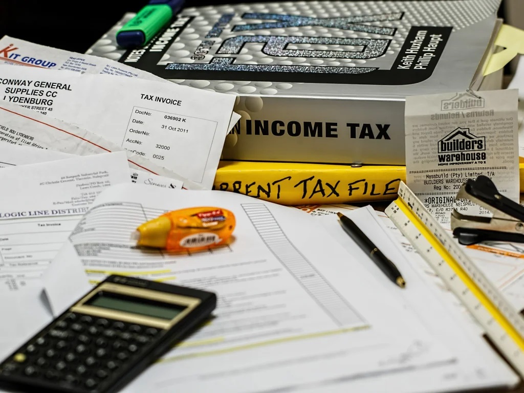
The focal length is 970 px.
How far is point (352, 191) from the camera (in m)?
0.84
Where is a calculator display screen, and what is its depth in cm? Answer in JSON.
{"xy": [134, 305], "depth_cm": 68.5}
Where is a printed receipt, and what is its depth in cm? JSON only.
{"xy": [460, 148], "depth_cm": 80.7}
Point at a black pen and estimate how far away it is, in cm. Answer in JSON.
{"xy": [371, 250], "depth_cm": 75.3}
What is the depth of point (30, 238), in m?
0.78
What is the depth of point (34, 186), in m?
0.82
